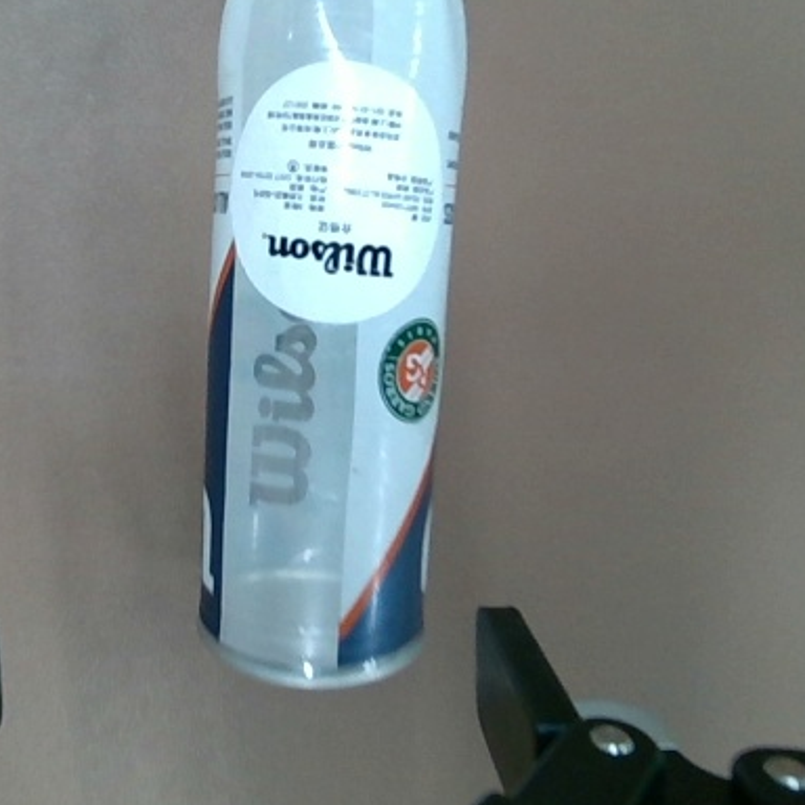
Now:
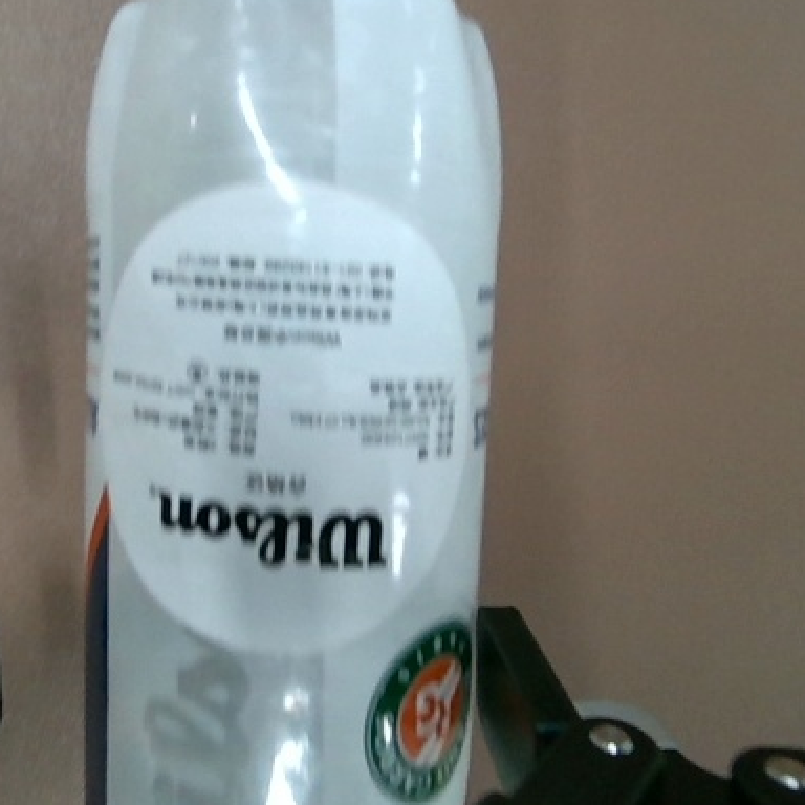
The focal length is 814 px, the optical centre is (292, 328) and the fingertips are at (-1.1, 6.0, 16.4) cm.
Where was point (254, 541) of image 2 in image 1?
[322, 259]
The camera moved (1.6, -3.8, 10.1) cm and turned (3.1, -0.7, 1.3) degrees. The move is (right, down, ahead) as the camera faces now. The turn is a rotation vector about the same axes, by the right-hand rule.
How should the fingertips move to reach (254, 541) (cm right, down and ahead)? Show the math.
Same point in image 1: (322, 259)
Lens distortion: small
Without the rotation = (322, 259) rotated by (-3.1, 0.7, -1.3) degrees = (331, 302)
Parallax in y = 302 - 541 = -239 px
Pixels from centre = 302 - 328 = -26 px
Depth = (focal length × move down - pixels from centre × move ahead) / parallax = (814 × (-3.8) - (-26) × 10.1) / (-239) = (-3093.2 - (-262.6)) / (-239) = -2830.6 / (-239) = 11.8 cm
Right of the camera = (x - centre x) × depth / focal length = (254 - 292) × 11.8 / 814 = -0.6 cm
Down from the camera = (y - centre y) × depth / focal length = (541 - 328) × 11.8 / 814 = 3.1 cm
From the fingertips = (right, down, depth) - fingertips = (-0.6, 3.1, 11.8) - (-1.1, 6.0, 16.4) = (0.5, -2.9, -4.6) cm
Would the fingertips close on that exact spot? no
